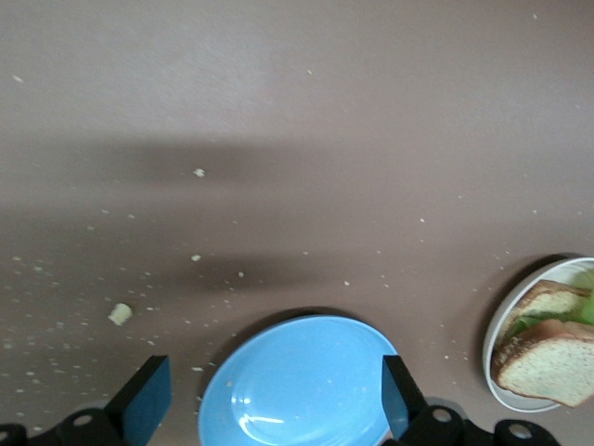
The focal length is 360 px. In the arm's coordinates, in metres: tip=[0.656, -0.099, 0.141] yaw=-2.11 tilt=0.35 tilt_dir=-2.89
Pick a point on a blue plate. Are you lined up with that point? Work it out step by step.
Blue plate: pixel (297, 381)
Spot straight below the gripper: (242, 246)
Error right in the image ≈ 0.042 m
Error up in the image ≈ -0.144 m
Image right, in the arm's axes = (cos(yaw), sin(yaw)) = (cos(-2.11), sin(-2.11)) = (-0.513, -0.858)
Image up, in the arm's axes = (-sin(yaw), cos(yaw)) = (0.858, -0.513)
Move = error right × image right + error up × image up = 0.042 × (-0.513, -0.858) + (-0.144) × (0.858, -0.513) = (-0.145, 0.038) m
Goal = tip + move = (0.656, -0.099) + (-0.145, 0.038) = (0.511, -0.061) m
Distance to move = √((-0.145)² + 0.038²) = 0.150 m
Lined up (within 0.02 m)? 0.150 ≥ 0.02, so no
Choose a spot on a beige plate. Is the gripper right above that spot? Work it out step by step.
Beige plate: pixel (490, 340)
Spot straight below the gripper: (242, 246)
Error right in the image ≈ 0.248 m
Error up in the image ≈ -0.127 m
Image right, in the arm's axes = (cos(yaw), sin(yaw)) = (cos(-2.11), sin(-2.11)) = (-0.513, -0.858)
Image up, in the arm's axes = (-sin(yaw), cos(yaw)) = (0.858, -0.513)
Move = error right × image right + error up × image up = 0.248 × (-0.513, -0.858) + (-0.127) × (0.858, -0.513) = (-0.236, -0.148) m
Goal = tip + move = (0.656, -0.099) + (-0.236, -0.148) = (0.420, -0.247) m
Distance to move = √((-0.236)² + (-0.148)²) = 0.279 m
Lined up (within 0.02 m)? 0.279 ≥ 0.02, so no
